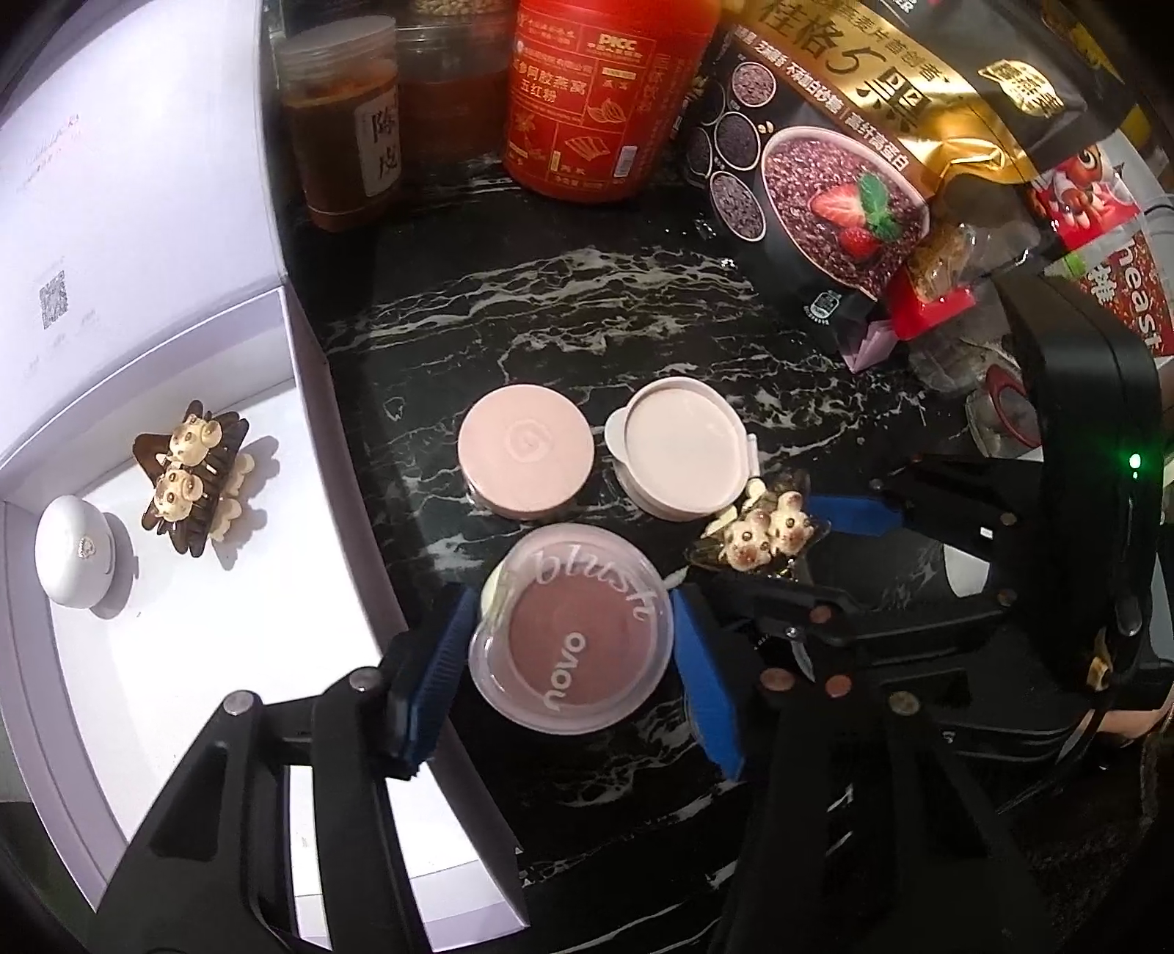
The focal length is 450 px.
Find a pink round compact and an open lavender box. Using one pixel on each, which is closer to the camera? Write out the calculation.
Pink round compact: pixel (525, 459), depth ~ 16.2 cm
Open lavender box: pixel (309, 412), depth ~ 11.9 cm
Comparison: 11.9 < 16.2
Closer: open lavender box
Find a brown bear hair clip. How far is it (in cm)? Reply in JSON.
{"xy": [195, 478], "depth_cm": 11.6}
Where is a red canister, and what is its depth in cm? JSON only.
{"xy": [595, 96], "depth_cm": 16.6}
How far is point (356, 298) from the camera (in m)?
0.196
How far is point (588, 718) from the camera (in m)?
0.103
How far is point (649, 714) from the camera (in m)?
0.160
